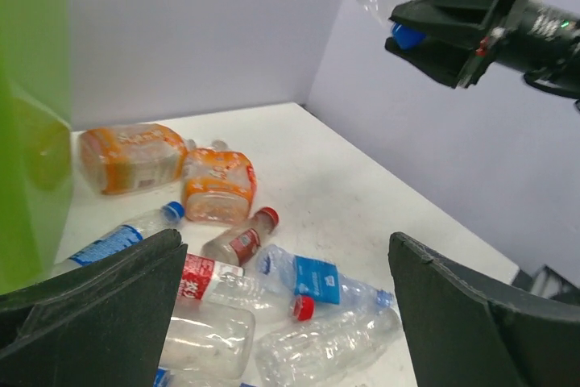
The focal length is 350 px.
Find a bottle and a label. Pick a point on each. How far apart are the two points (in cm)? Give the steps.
Bottle: pixel (233, 247), depth ≈ 44.8 cm
Label: pixel (123, 237), depth ≈ 41.8 cm
Offset in the image plane ≈ 12.8 cm
Depth offset = 44.8 − 41.8 = 3.0 cm
Total distance = √(offset in the image plane² + depth offset²) = √(12.8² + 3.0²) = 13.1 cm
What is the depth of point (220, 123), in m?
0.795
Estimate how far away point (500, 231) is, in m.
0.778
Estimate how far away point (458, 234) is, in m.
0.744
